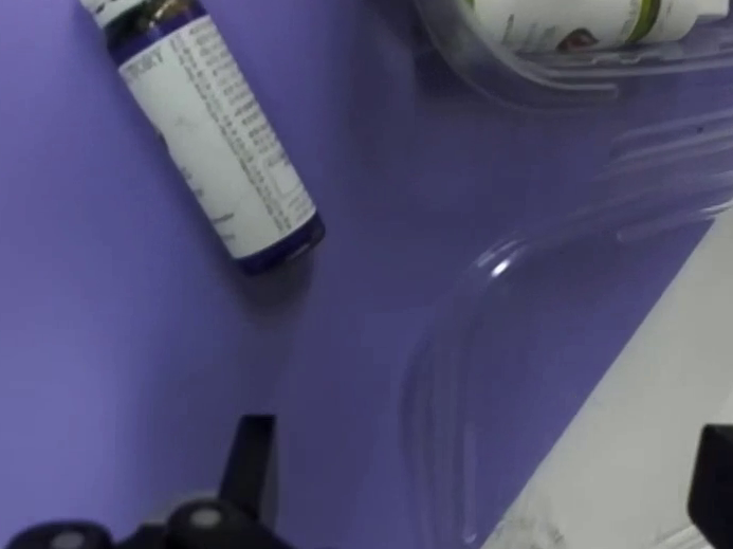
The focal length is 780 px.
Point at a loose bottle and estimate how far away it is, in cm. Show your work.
Position in the image: (217, 133)
Endpoints: (154, 130), (246, 79)
Size in the image = √((246 − 154)² + (130 − 79)²) = 105 px
Real size ≈ 2.3 cm
Depth = focal length × real size ÷ size in the image = 780 × 2.3 ÷ 105 = 17.1 cm
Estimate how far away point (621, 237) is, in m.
0.255
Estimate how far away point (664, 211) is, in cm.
26.1
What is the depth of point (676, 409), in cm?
27.9
